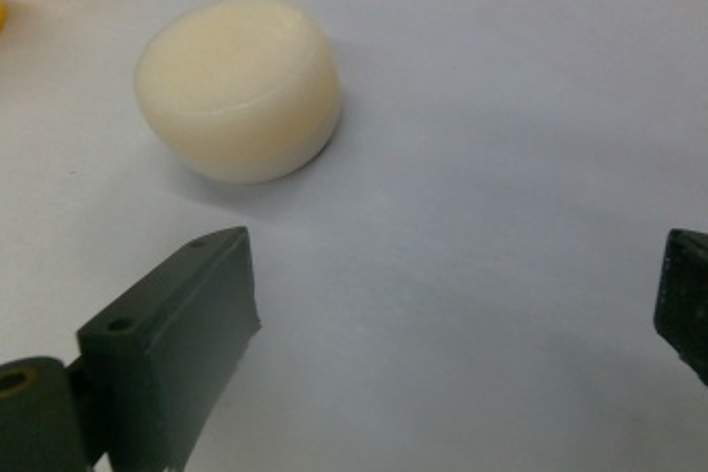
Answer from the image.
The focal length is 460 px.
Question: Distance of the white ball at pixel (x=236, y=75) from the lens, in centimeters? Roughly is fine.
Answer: 15 centimeters

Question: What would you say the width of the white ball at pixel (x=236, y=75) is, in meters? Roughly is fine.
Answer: 0.06 meters

